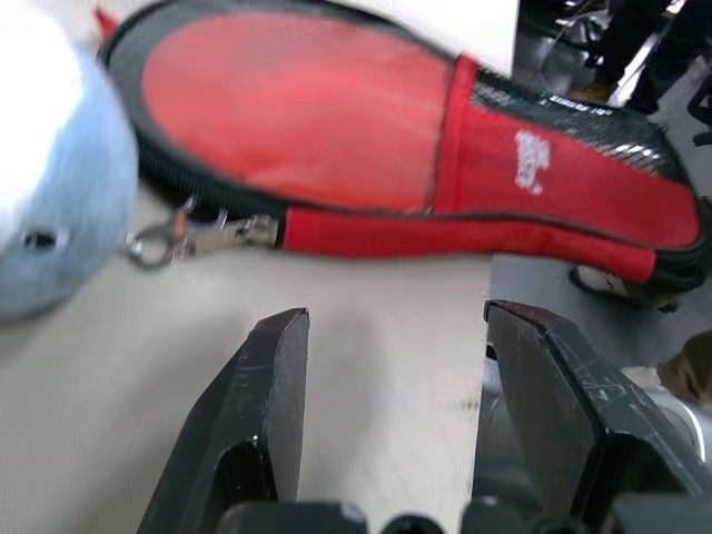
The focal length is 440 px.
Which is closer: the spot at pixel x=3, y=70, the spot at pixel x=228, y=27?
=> The spot at pixel x=3, y=70
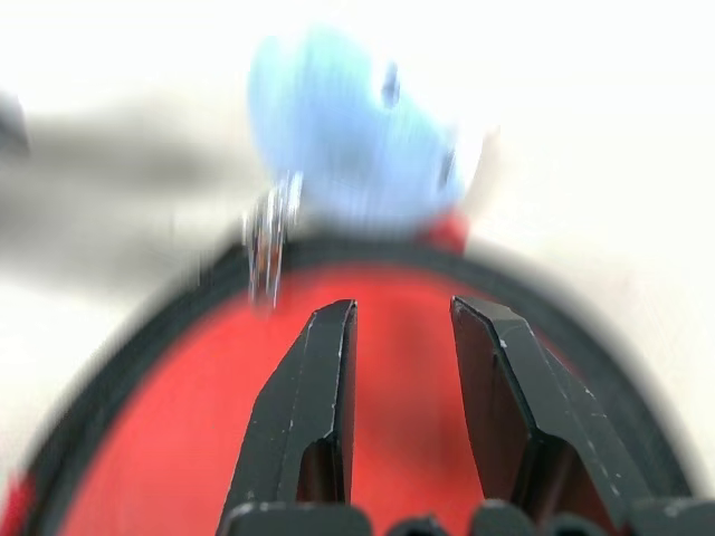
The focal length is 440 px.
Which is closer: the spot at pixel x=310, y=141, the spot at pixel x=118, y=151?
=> The spot at pixel x=310, y=141
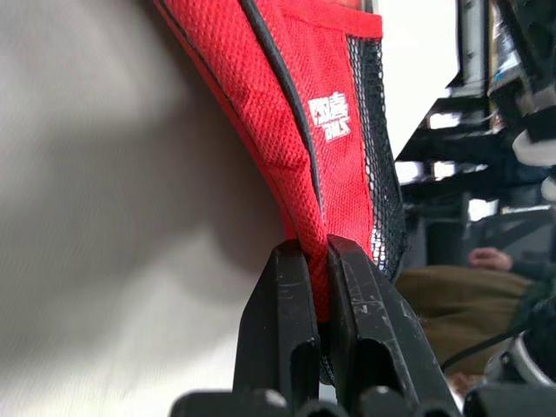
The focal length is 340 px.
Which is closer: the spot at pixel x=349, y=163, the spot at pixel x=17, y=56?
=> The spot at pixel x=17, y=56
